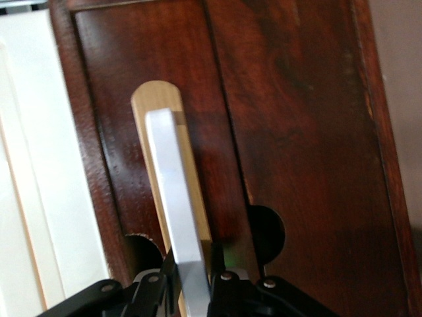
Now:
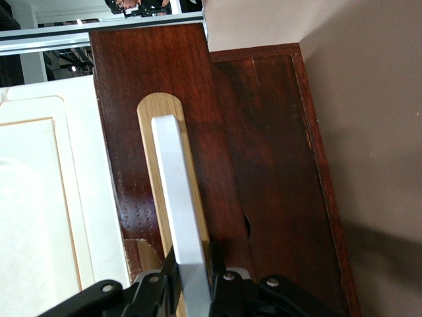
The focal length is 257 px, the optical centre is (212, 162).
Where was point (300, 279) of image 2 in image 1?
[352, 298]
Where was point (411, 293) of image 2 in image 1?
out of view
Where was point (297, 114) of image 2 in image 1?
[353, 68]
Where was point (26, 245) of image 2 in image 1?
out of view
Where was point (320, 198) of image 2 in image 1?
[382, 189]
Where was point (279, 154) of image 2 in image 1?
[326, 128]
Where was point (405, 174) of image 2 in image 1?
out of view
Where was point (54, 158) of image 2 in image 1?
out of view
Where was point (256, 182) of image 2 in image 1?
[294, 168]
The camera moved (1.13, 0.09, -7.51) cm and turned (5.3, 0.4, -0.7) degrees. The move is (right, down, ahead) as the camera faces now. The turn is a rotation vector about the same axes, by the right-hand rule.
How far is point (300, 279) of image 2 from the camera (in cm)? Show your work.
In image 1: (352, 298)
Lens distortion: small
With the camera's turn undone = (352, 298) rotated by (-5.3, -0.4, 0.7) degrees = (356, 331)
Shift in x = 356 − 300 = 56 px
Pixels from centre = 356 − 212 = 144 px
Depth = (focal length × move right − pixels from centre × move ahead) ÷ shift = (257 × 1.13 − 144 × (-7.51)) ÷ 56 = (290.41 − (-1081.44)) ÷ 56 = 1371.85 ÷ 56 = 24.5 cm
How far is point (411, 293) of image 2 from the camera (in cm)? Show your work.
In image 1: out of view, so can't triangulate
Depth ≈ 18.3 cm
